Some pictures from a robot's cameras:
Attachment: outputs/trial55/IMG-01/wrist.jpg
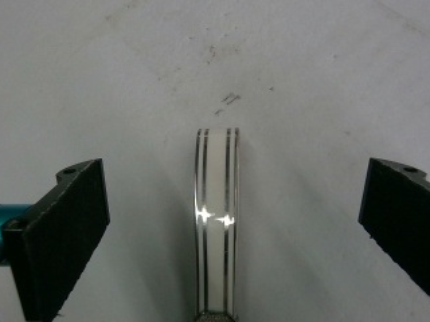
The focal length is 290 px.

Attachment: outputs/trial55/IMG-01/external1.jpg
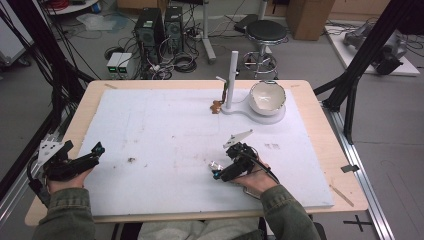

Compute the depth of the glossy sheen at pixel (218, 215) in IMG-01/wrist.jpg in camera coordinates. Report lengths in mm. The camera is 108 millimeters from the glossy sheen at pixel (218, 215) in IMG-01/wrist.jpg.
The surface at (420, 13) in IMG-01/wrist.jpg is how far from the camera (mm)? 157 millimeters.
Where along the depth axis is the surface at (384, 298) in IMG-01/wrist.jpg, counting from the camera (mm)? 110 millimeters or so.
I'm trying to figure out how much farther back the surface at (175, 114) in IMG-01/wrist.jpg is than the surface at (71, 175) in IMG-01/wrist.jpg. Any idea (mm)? I'd say 67 millimeters.
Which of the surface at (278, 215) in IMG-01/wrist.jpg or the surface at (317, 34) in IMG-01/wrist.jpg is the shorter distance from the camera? The surface at (278, 215) in IMG-01/wrist.jpg is closer.
